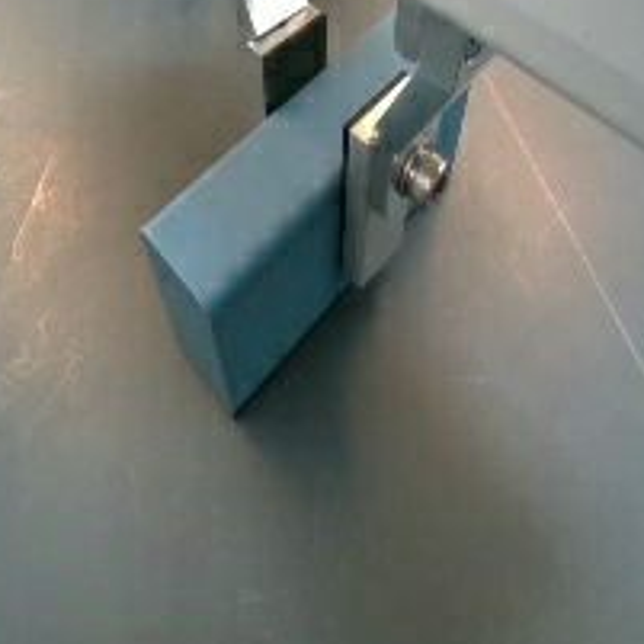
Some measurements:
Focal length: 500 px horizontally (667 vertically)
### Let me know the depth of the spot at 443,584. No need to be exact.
Maybe 12 centimeters.

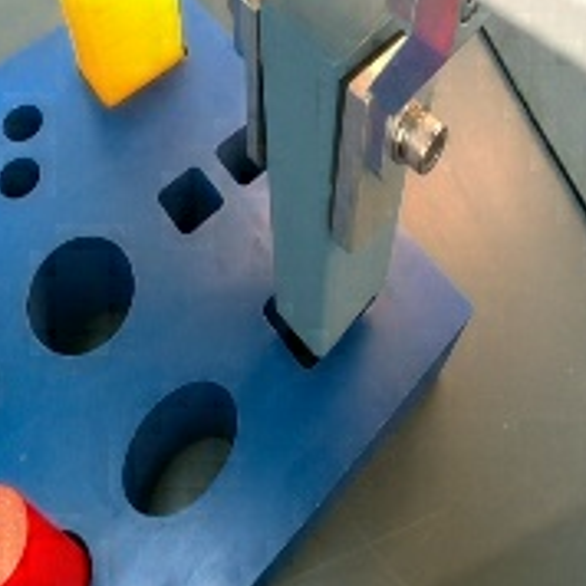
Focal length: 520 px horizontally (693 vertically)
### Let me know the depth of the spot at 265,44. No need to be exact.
Maybe 13 centimeters.

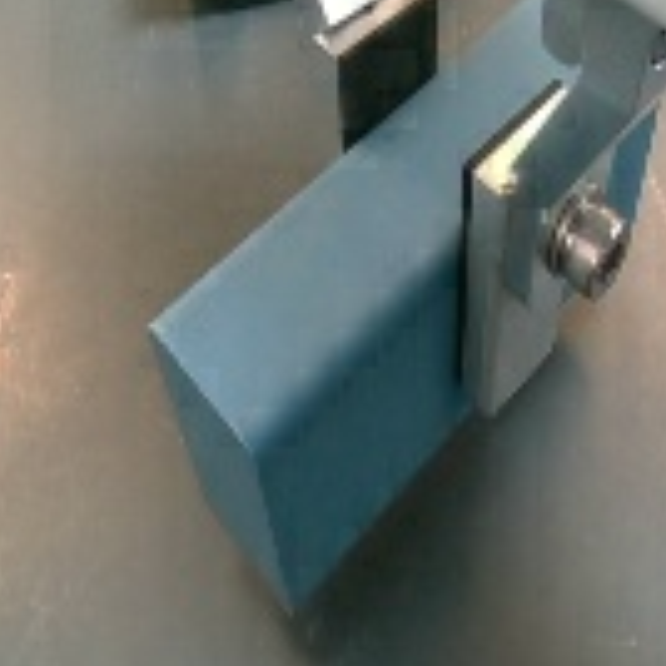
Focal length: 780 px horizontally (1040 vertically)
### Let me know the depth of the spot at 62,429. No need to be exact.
Maybe 18 centimeters.

